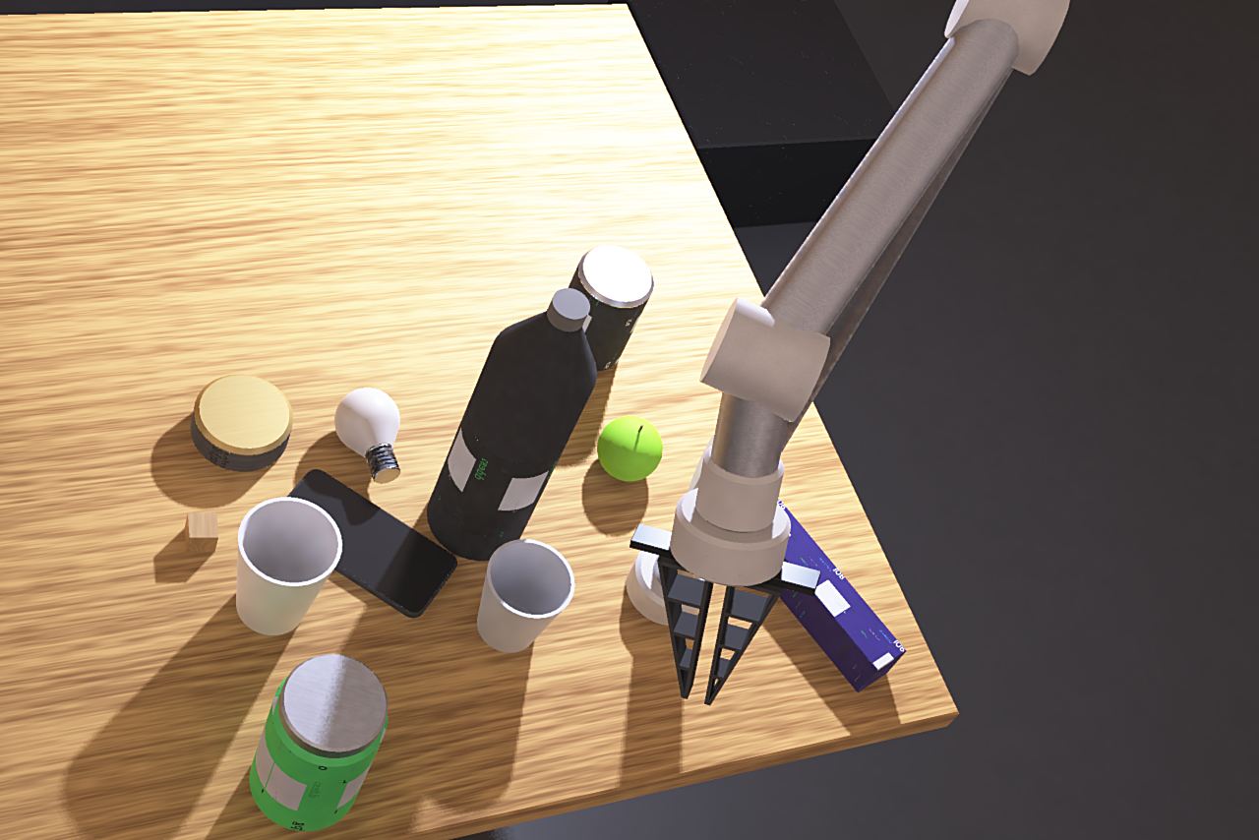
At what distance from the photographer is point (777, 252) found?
3.271 m

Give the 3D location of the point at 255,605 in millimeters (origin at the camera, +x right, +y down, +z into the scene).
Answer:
(-299, 148, 1466)

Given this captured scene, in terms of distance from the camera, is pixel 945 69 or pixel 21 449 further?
pixel 21 449

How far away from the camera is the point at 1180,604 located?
3.079 metres

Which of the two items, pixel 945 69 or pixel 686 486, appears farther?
pixel 686 486

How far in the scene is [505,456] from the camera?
1486 millimetres

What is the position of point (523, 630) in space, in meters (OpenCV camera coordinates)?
(-0.088, 0.175, 1.523)

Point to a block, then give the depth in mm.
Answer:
[201, 532], 1516 mm

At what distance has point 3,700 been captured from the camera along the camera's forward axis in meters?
1.407

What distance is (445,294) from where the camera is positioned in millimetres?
1775

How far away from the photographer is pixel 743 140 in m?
3.073

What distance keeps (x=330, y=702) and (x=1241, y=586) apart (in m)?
2.214

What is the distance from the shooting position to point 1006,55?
1.163 meters

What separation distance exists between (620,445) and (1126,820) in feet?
4.849

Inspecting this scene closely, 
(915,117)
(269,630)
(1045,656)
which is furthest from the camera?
(1045,656)

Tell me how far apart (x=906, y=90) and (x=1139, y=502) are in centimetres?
97.8

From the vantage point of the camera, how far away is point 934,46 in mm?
3757

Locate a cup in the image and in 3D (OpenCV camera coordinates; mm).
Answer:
(524,589), at (-90, 146, 1581)

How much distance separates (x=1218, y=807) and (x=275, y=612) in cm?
189.2
